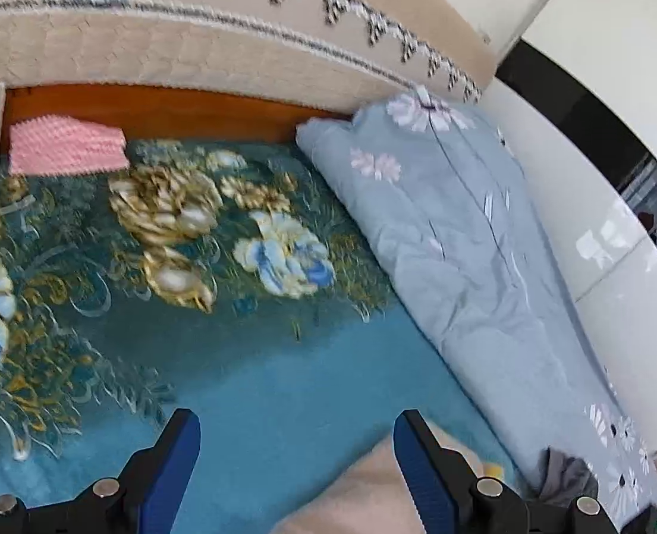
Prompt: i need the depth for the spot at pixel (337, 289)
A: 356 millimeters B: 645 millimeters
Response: B

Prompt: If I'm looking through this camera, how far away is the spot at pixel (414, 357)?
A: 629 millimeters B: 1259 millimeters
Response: A

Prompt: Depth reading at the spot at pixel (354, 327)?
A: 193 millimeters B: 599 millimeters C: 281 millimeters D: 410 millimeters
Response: B

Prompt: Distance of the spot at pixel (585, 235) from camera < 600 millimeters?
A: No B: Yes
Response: A

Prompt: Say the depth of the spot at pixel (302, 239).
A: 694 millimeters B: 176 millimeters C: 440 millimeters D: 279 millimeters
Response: A

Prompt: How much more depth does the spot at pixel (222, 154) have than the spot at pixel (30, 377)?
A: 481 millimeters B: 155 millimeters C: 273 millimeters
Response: A

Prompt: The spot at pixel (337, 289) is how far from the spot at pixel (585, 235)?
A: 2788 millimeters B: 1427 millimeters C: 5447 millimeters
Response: B

